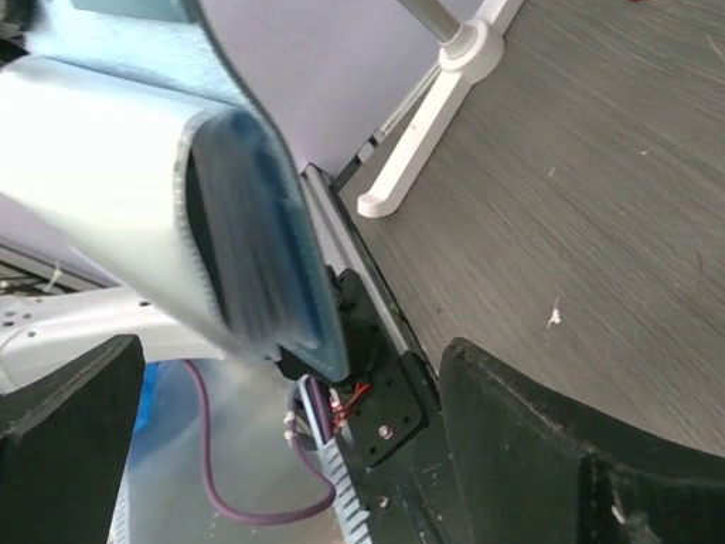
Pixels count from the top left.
Operator: How much distance separates the camera from the spot at pixel column 572, row 123?
Robot: 495 mm
Operator: Roughly how far is the spot at pixel column 191, row 112 from the spot at pixel column 572, row 123 in the actual scene?
Robot: 431 mm
Operator: What's the range from the camera to the spot at pixel column 625, row 296?
Robot: 404 mm
Operator: What's the depth to the spot at pixel column 425, row 310?
Robot: 529 mm
Operator: need distance the spot at pixel column 425, row 310 to the spot at pixel column 227, row 210
Robot: 410 mm
